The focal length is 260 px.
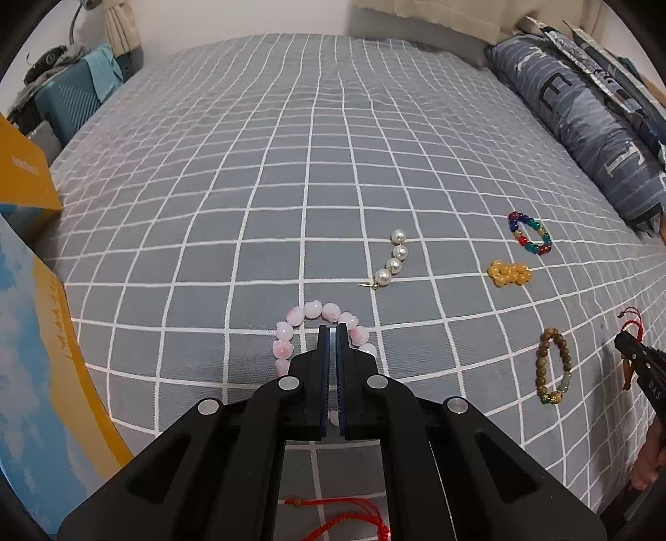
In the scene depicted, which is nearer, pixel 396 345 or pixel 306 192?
pixel 396 345

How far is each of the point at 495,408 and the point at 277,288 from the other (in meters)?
0.177

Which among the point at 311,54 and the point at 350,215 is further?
the point at 311,54

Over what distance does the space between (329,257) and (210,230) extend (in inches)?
4.13

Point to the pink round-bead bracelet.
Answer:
[291, 329]

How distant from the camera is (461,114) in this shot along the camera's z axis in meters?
0.424

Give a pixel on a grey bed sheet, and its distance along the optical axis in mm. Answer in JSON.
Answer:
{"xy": [258, 175], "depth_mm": 243}

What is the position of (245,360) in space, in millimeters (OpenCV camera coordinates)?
(-53, 53, 145)

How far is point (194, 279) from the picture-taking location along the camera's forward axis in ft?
0.565

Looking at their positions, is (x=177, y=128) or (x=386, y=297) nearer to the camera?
(x=386, y=297)

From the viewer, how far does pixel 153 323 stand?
14.9cm

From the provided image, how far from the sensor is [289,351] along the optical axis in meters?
0.149

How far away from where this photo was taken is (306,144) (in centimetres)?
28.4

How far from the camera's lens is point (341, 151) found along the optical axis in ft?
0.911

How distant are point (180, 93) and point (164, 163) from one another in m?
0.362

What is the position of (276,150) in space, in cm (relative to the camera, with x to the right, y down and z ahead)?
(-6.5, -14.6, 27.4)

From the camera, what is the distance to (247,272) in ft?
0.587

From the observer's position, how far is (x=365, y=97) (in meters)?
0.400

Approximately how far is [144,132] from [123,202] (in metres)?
0.226
